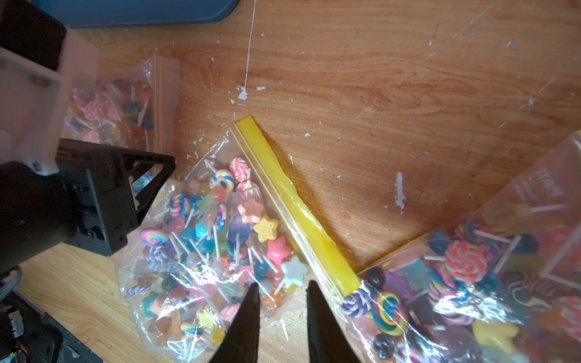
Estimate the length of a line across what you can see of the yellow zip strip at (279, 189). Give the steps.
Physical span ≈ 17.7 cm
Endpoints: (236, 123), (349, 294)
Apparent span = √((349 − 236)² + (294 − 123)²) = 205 px
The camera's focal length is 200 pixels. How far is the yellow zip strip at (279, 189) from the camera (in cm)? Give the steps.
Distance = focal length × physical span ÷ apparent span = 200 × 17.7 ÷ 205 = 17.3 cm
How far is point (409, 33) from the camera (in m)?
0.171
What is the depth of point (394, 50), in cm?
17.4
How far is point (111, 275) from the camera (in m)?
0.266
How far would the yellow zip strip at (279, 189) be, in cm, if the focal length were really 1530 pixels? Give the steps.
Distance = focal length × physical span ÷ apparent span = 1530 × 17.7 ÷ 205 = 132.1 cm
